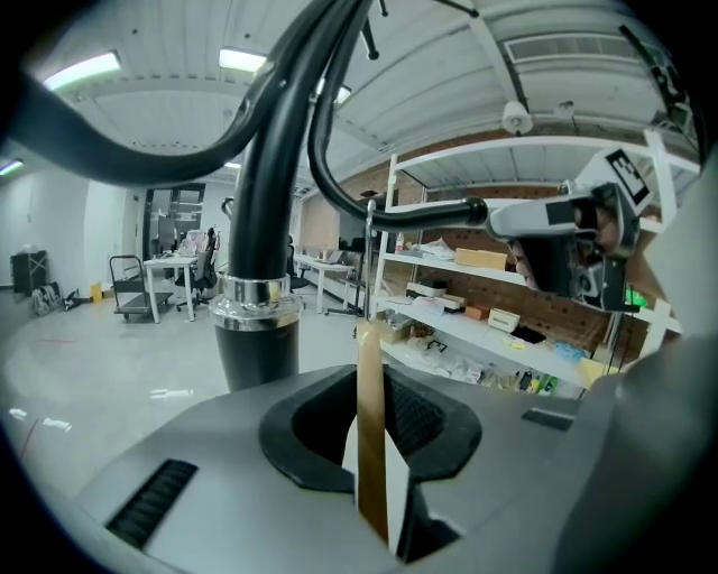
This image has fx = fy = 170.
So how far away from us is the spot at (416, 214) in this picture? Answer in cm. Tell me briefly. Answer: About 10 centimetres.
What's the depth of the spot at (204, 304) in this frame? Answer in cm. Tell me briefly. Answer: 210 centimetres from the camera.
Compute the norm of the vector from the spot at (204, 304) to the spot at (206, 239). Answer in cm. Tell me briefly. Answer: Around 103 centimetres.
